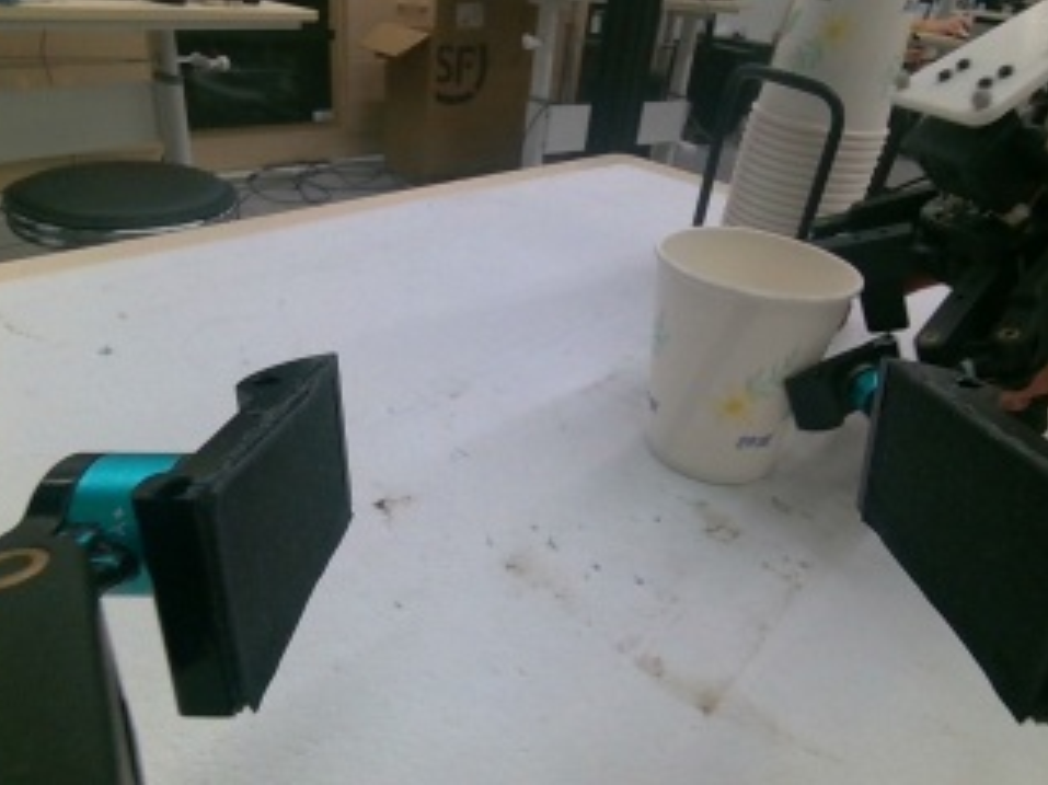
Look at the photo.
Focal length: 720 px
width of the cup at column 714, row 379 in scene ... 55 mm.
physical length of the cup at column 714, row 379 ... 98 mm.
